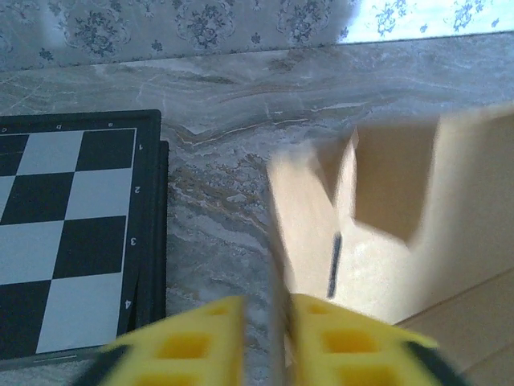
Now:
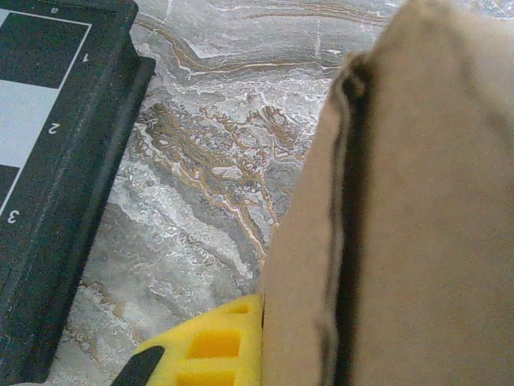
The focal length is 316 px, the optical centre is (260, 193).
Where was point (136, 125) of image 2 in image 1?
[168, 184]
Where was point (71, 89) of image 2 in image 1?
[139, 166]
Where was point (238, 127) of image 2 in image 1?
[234, 170]
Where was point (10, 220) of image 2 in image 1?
[132, 243]
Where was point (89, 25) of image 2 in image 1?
[135, 128]
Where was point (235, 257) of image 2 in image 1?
[258, 246]
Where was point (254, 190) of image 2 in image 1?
[256, 205]
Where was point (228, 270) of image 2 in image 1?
[256, 254]
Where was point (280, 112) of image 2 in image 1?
[257, 155]
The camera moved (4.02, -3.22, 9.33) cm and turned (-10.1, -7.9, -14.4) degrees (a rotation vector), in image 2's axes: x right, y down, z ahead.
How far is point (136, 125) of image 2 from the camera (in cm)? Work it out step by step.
Match in image 1: (168, 184)
Lens distortion: small
With the camera's turn undone = (168, 184) rotated by (10.1, 7.9, 14.4) degrees = (224, 112)
Shift in x = 224 - 136 = 88 px
Pixels from centre = 224 - 260 = -36 px
Depth = (focal length * move right - pixels from centre * move ahead) / shift = (316 * 4.02 - (-36) * 9.33) / 88 = (1270.32 - (-335.88)) / 88 = 1606.2 / 88 = 18.3 cm
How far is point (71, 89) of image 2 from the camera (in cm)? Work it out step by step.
Match in image 1: (139, 166)
Lens distortion: small
With the camera's turn undone = (139, 166) rotated by (10.1, 7.9, 14.4) degrees = (200, 87)
Shift in x = 200 - 71 = 129 px
Pixels from centre = 200 - 260 = -60 px
Depth = (focal length * move right - pixels from centre * move ahead) / shift = (316 * 4.02 - (-60) * 9.33) / 129 = (1270.32 - (-559.8)) / 129 = 1830.12 / 129 = 14.2 cm
